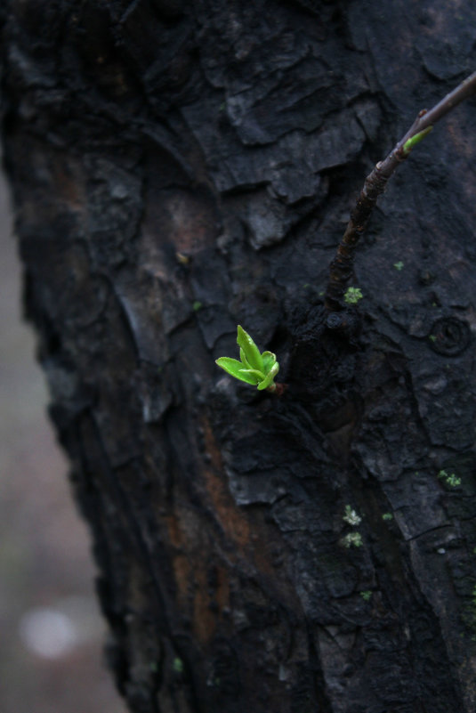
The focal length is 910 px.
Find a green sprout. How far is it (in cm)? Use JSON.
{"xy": [251, 363], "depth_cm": 31.9}
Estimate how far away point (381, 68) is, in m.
0.336
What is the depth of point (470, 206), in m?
0.328
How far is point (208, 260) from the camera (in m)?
0.347
